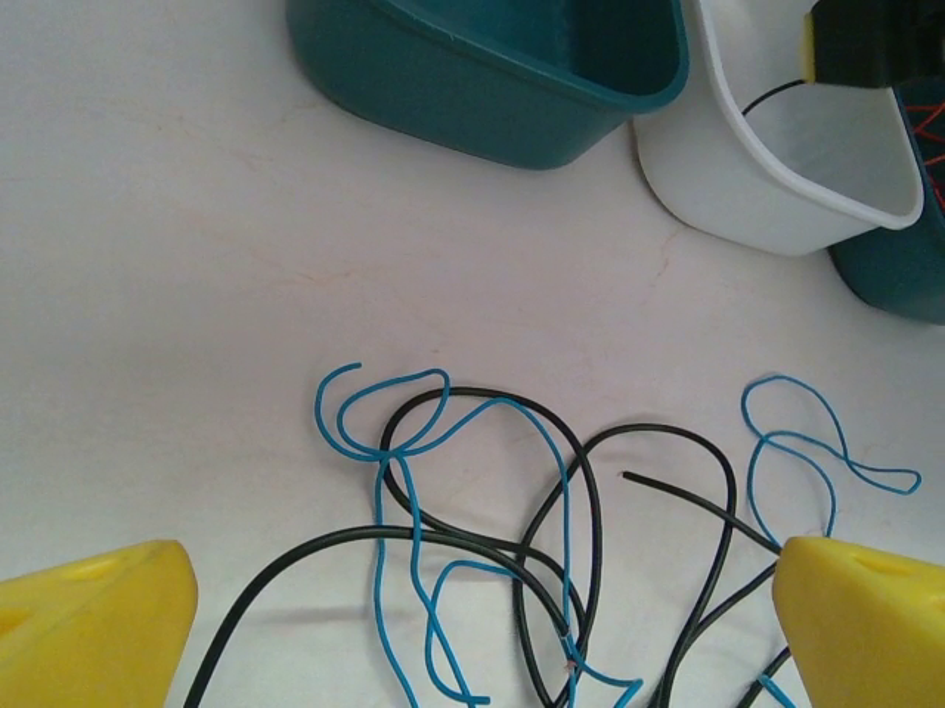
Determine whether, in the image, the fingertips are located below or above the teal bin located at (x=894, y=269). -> Below
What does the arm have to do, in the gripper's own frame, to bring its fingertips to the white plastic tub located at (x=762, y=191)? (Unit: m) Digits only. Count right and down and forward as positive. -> +0.131, -0.024, +0.206
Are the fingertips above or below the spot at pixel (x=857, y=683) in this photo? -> Above
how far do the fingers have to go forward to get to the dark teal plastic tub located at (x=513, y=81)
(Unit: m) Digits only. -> 0.154
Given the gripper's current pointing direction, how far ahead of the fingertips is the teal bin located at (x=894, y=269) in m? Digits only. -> 0.259
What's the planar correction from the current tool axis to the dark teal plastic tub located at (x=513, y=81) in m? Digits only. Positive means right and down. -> +0.011, -0.070
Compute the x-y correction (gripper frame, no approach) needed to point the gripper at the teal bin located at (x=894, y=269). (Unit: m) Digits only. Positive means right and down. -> +0.244, +0.030
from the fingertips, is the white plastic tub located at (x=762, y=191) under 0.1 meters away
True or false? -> False
